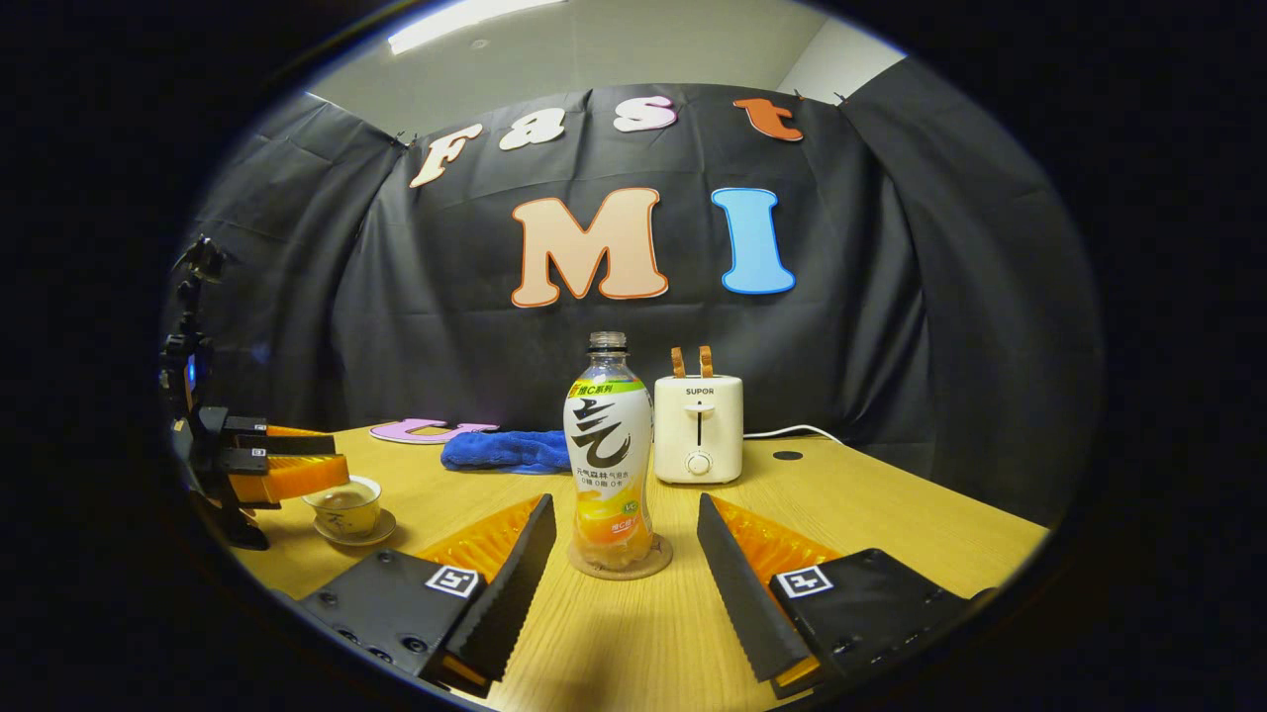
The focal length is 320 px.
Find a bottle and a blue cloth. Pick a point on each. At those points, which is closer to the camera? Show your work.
Bottle: at (609, 399), depth ≈ 20.1 cm
Blue cloth: at (530, 453), depth ≈ 47.9 cm
Depths: 20.1 < 47.9
Closer to the camera: bottle
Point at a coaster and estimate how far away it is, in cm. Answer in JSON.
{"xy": [657, 560], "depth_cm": 23.4}
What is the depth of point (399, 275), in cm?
85.2
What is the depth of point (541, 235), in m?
0.751
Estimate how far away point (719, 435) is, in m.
0.417
